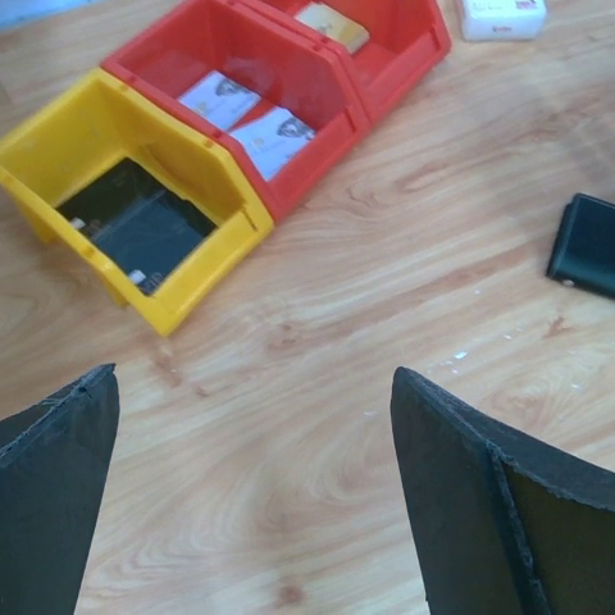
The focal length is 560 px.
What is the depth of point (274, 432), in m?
0.38
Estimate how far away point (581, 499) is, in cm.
6.8
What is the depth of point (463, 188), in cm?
45.3
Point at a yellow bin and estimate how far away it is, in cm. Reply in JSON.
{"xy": [103, 127], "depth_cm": 45.0}
